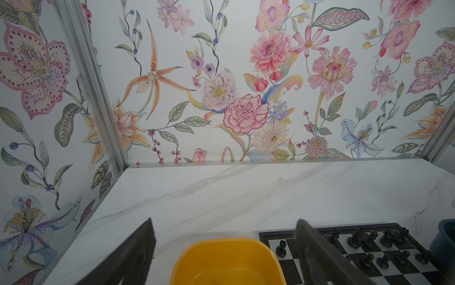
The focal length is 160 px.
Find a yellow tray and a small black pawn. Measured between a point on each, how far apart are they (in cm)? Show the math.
Yellow tray: pixel (226, 261), depth ≈ 28.6 cm
Small black pawn: pixel (280, 248), depth ≈ 30.0 cm
Difference in the image plane ≈ 10.2 cm
Depth difference = 30.0 - 28.6 = 1.4 cm
Total distance = √(difference in the image plane² + depth difference²) = √(10.2² + 1.4²) = 10.3 cm
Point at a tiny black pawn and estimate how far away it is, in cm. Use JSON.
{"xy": [381, 260], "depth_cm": 28.5}
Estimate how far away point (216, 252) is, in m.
0.277
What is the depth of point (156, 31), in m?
0.430
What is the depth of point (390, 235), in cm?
32.3
